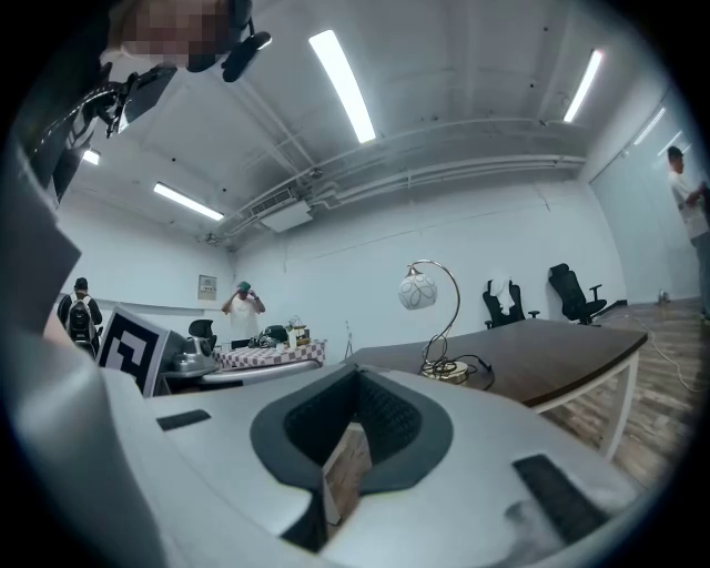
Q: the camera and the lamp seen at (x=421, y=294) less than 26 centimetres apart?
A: No.
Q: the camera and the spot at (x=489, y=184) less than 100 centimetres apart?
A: No.
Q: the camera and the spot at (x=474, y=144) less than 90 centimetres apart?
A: No.
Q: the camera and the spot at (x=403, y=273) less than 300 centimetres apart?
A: Yes.
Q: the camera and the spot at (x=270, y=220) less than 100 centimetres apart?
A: No.
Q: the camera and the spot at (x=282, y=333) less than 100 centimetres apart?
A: No.
